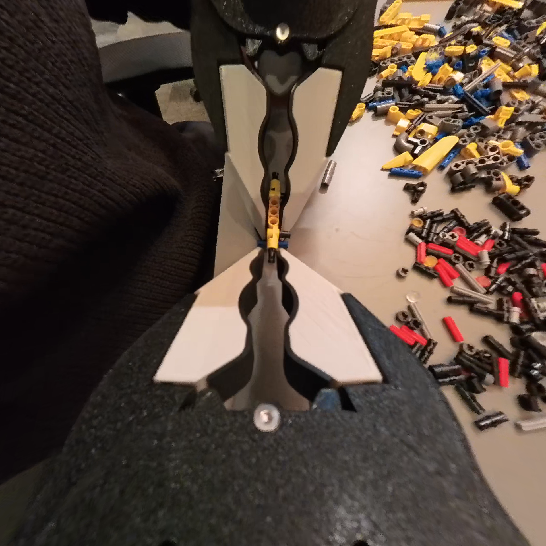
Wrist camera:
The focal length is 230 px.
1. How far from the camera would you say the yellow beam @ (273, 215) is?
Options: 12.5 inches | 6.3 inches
6.3 inches
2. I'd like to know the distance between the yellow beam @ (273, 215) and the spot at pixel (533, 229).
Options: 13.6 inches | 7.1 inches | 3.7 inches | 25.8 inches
7.1 inches
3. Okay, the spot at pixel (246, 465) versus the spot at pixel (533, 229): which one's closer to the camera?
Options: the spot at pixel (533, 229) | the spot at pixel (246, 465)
the spot at pixel (246, 465)
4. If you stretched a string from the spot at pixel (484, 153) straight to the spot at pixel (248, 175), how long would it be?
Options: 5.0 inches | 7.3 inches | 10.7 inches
7.3 inches
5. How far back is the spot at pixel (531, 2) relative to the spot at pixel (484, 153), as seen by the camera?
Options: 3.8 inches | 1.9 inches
1.9 inches
